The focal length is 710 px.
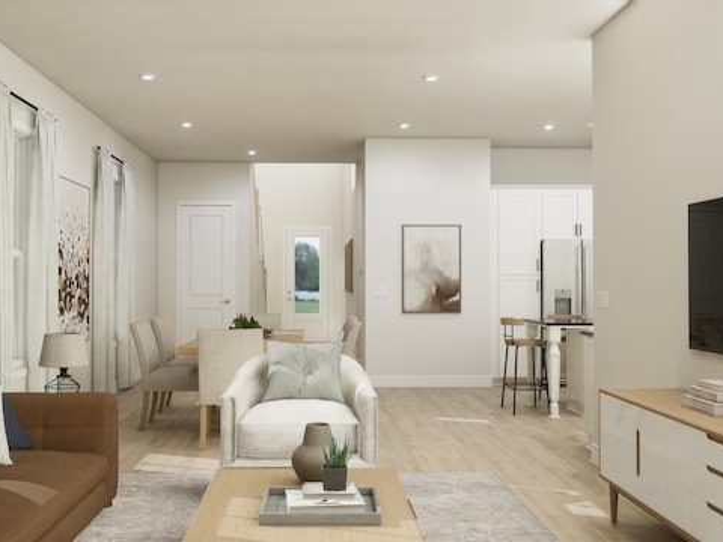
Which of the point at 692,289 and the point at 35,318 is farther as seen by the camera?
the point at 35,318

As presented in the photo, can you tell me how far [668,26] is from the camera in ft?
12.6

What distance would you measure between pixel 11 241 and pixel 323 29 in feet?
8.26

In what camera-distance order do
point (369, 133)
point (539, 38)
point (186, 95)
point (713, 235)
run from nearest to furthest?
point (713, 235)
point (539, 38)
point (186, 95)
point (369, 133)

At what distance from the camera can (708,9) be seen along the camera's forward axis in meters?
3.47

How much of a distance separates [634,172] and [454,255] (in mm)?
4051

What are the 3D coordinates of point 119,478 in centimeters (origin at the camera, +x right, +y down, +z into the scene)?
(-147, 126, 427)

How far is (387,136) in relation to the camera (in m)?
8.08

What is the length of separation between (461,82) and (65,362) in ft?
12.3

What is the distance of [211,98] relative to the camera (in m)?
6.35

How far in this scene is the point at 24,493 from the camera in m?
2.66

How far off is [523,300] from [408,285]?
4.86ft

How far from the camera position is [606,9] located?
14.3ft

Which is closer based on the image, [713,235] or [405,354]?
[713,235]

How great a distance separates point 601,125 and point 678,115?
98cm

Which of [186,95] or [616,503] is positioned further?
[186,95]

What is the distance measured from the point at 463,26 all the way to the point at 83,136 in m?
3.85

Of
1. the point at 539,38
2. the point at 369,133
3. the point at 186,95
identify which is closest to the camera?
the point at 539,38

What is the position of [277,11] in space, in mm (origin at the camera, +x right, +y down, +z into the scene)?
(-510, -1582, 4330)

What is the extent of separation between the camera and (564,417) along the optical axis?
641 centimetres

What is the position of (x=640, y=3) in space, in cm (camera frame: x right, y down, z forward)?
(158, -152, 413)

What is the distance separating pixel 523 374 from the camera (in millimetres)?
8755

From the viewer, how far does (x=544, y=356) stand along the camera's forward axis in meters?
7.13
